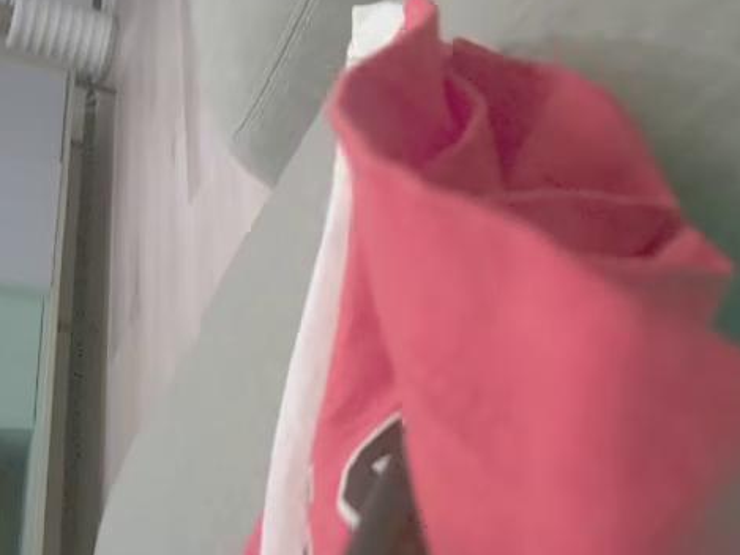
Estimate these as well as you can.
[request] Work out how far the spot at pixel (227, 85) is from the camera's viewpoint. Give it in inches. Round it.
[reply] That's 20 in.
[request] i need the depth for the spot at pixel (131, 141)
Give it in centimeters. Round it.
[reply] It's roughly 267 cm from the lens.
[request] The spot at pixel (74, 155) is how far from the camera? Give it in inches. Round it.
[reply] About 113 in.
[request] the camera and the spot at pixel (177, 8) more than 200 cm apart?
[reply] yes
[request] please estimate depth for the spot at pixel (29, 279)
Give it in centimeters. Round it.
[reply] 248 cm from the camera.
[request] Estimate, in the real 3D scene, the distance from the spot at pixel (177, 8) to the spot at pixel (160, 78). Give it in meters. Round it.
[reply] ~0.21 m
